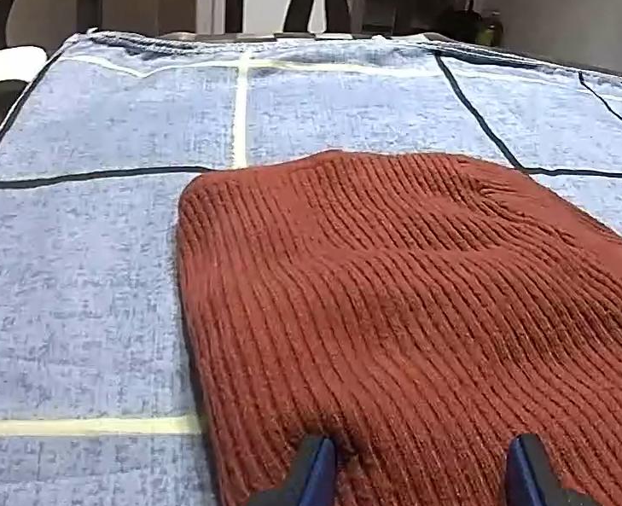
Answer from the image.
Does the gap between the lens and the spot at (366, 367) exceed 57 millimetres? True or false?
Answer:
True
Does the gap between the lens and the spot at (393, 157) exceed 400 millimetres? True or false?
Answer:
False
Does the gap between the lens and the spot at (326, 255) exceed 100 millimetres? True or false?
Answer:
True
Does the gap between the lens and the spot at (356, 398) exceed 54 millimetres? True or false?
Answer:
True
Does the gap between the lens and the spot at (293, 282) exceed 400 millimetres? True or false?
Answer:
False
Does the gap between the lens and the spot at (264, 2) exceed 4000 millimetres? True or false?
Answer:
False
